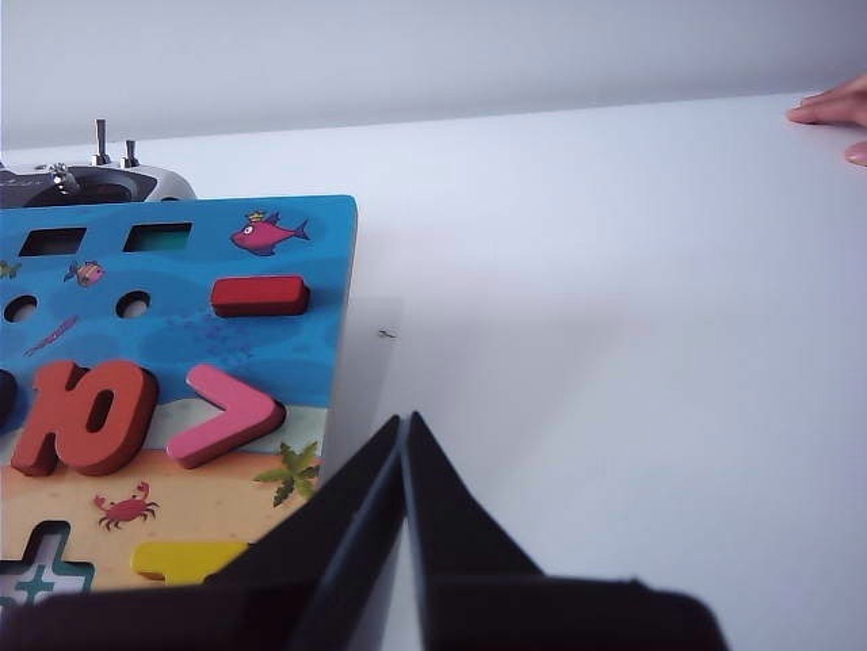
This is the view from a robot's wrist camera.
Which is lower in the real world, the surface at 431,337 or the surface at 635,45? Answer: surface at 431,337
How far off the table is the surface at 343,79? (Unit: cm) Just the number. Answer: 2.7
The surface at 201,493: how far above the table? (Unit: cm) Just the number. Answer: 3.0
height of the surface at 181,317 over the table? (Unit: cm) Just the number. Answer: 5.0
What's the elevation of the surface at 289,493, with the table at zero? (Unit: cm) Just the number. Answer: 3.0
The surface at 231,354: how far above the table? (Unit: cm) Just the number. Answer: 4.4
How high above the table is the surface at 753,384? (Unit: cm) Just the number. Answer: 0.0
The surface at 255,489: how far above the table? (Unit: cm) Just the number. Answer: 3.0
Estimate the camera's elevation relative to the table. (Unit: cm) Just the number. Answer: 17.3
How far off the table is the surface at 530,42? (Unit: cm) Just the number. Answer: 4.4
